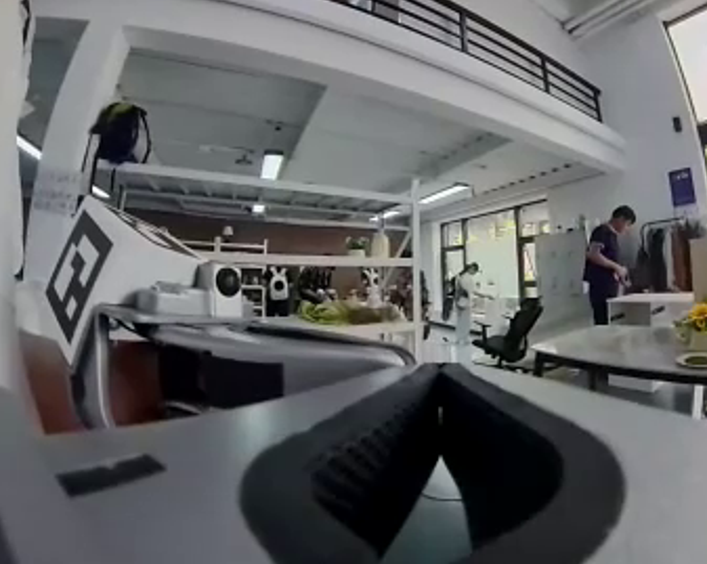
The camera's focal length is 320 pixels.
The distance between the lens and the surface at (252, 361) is 116 mm.
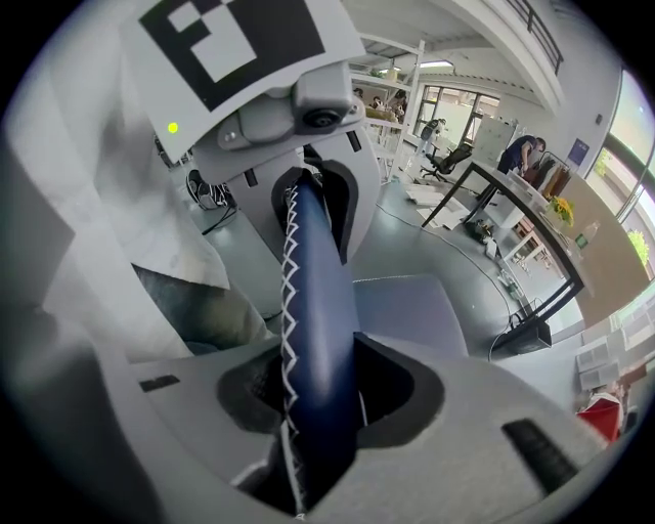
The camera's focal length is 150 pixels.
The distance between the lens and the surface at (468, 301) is 925 mm.
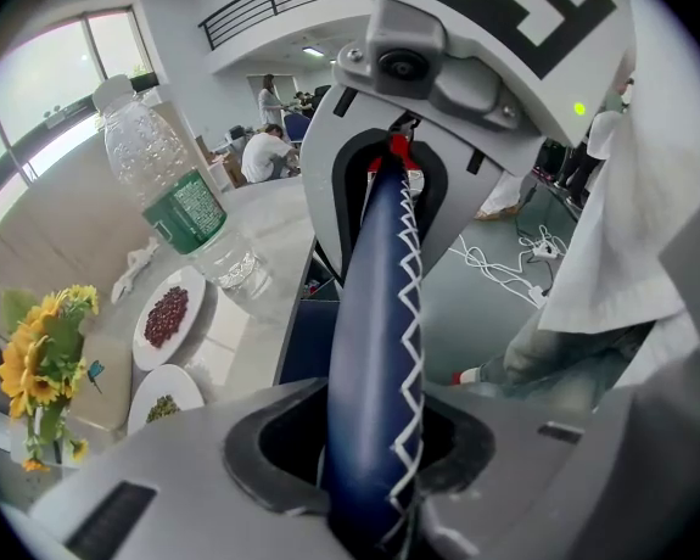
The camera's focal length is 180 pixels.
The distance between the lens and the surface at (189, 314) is 173 mm.
